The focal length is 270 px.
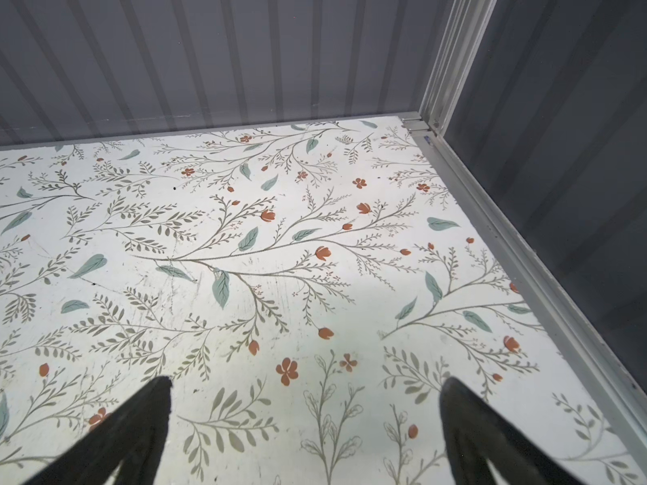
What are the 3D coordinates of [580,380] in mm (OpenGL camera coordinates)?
(187, -95, -212)

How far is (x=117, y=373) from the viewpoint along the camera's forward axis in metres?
0.192

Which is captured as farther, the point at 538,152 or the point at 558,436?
the point at 538,152

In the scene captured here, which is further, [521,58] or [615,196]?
[521,58]

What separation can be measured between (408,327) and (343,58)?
0.352m

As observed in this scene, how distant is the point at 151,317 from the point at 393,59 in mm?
437

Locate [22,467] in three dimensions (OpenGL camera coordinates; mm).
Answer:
(-185, -130, -158)

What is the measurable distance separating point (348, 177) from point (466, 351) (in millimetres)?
210

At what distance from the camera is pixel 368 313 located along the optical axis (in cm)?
23.3

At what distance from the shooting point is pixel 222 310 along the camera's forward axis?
226 millimetres

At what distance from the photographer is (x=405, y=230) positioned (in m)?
0.291

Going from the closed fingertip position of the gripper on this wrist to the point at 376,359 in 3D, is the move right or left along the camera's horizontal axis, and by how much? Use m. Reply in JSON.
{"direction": "right", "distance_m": 0.045}

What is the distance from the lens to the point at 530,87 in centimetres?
30.9

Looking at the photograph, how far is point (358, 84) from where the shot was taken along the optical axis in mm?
420

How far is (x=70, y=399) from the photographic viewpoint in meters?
0.180

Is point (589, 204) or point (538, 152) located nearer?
point (589, 204)

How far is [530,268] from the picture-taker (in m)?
0.296

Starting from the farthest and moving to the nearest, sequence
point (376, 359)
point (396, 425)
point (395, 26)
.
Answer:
point (395, 26)
point (376, 359)
point (396, 425)

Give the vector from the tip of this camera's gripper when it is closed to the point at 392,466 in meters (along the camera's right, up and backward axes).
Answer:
(0.048, -0.081, -0.078)

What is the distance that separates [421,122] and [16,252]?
532 mm

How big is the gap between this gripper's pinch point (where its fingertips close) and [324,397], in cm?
11.1

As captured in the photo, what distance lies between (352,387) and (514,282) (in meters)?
0.194

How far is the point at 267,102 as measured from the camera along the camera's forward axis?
0.411 m

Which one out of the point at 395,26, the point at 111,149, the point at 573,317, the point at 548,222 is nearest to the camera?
the point at 573,317

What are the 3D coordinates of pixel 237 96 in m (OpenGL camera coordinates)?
(-0.130, 0.203, -0.396)

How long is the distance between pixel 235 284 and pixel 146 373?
0.289 ft

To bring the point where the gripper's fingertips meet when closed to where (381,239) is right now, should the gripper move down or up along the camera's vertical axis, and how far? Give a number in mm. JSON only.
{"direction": "up", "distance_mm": 52}
